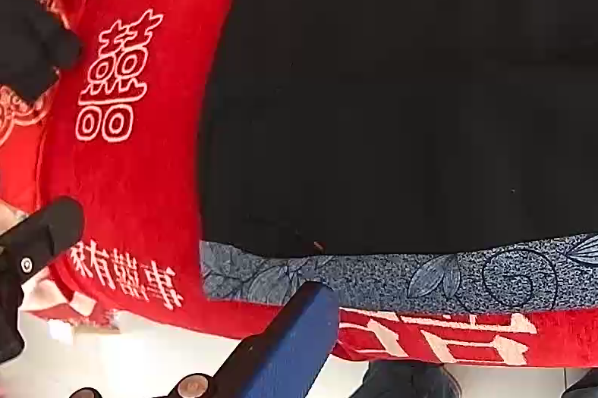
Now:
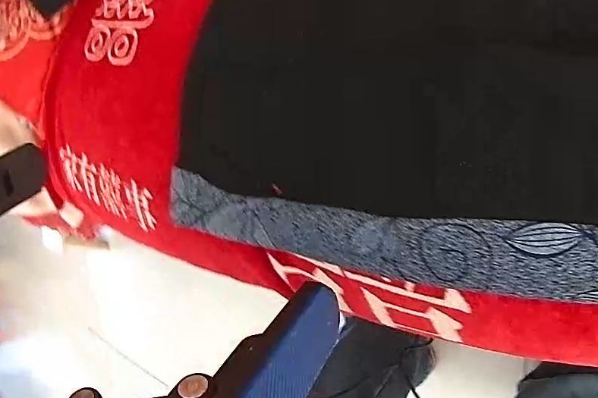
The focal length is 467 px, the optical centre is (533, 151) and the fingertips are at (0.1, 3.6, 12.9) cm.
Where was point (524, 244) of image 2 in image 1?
[586, 256]
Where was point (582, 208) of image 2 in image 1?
out of view
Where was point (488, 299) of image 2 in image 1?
[555, 316]
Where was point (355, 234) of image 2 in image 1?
[413, 277]
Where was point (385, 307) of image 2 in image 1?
[446, 344]
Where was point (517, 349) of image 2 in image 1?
[585, 360]
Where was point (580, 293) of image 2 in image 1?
out of view
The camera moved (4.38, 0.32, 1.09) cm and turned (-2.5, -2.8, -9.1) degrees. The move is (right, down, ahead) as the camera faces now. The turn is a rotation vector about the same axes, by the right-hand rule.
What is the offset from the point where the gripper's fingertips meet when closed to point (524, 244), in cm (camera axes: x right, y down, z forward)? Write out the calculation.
Same point in image 1: (586, 256)
Lens distortion: small
Corrected for the turn = (586, 256) rotated by (2.5, 2.8, 9.1) degrees = (593, 244)
Parallax in x = 593 - 524 = 69 px
Pixels from centre = 593 - 533 = 60 px
Depth = (focal length * move right - pixels from centre * move ahead) / parallax = (467 * 4.38 - 60 * 1.09) / 69 = (2045.46 - 65.4) / 69 = 1980.06 / 69 = 28.7 cm
Right of the camera = (x - centre x) * depth / focal length = (524 - 533) * 28.7 / 467 = -0.6 cm
Down from the camera = (y - centre y) * depth / focal length = (244 - 151) * 28.7 / 467 = 5.7 cm
From the fingertips = (right, down, depth) - fingertips = (-0.6, 5.7, 28.7) - (0.1, 3.6, 12.9) = (-0.7, 2.1, 15.8) cm
Is that point where the fingertips would close? no
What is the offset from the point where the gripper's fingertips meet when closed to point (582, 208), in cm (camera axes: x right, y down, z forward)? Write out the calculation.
Same point in image 1: out of view, so can't triangulate
Depth by eye ≈ 27.6 cm
Right of the camera = (x - centre x) * depth / focal length = (582 - 533) * 27.6 / 467 = 2.9 cm
Down from the camera = (y - centre y) * depth / focal length = (208 - 151) * 27.6 / 467 = 3.4 cm
From the fingertips = (right, down, depth) - fingertips = (2.9, 3.4, 27.6) - (0.1, 3.6, 12.9) = (2.8, -0.2, 14.7) cm
Is that point where the fingertips would close? no
